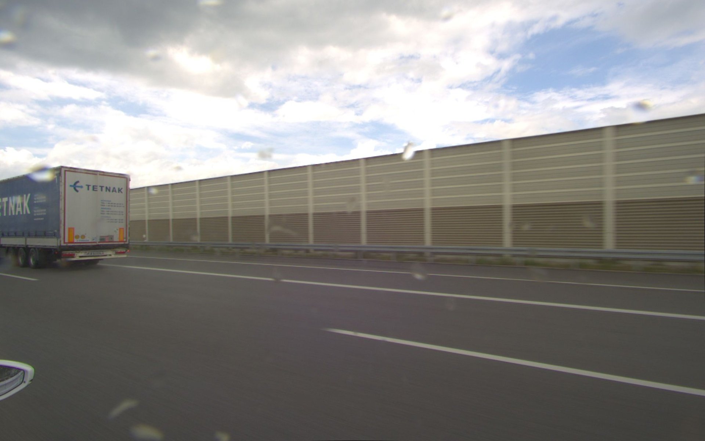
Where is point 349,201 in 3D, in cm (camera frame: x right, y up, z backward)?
(-22, 151, -2220)

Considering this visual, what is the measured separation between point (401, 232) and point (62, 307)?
51.3ft

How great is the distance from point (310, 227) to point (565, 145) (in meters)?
14.9

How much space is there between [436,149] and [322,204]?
8.06 m

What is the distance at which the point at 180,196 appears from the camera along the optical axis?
31764 mm

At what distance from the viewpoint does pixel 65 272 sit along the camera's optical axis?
13465 millimetres

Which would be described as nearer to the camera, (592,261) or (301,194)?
(592,261)

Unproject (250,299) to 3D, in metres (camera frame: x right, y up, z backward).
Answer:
(-2.27, -1.54, -8.01)

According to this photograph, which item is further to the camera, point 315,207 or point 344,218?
point 315,207

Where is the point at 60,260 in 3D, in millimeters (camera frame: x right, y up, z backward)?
(-12147, -1318, -14972)

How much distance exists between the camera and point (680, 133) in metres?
14.0

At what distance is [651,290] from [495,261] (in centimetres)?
721

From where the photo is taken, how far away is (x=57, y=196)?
14.5 meters

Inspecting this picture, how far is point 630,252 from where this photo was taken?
43.9 ft

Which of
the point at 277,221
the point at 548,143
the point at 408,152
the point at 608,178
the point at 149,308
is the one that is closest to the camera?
the point at 149,308

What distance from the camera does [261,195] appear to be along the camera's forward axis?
26288mm

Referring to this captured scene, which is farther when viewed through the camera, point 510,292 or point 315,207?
point 315,207

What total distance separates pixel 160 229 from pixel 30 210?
58.1 feet

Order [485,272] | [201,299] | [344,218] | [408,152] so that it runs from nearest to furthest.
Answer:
[201,299] → [485,272] → [408,152] → [344,218]

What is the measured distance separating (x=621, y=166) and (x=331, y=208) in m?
14.9

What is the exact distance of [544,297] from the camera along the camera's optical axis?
26.5 feet

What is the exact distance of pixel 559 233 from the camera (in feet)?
52.6

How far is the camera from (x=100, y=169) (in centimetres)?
1433
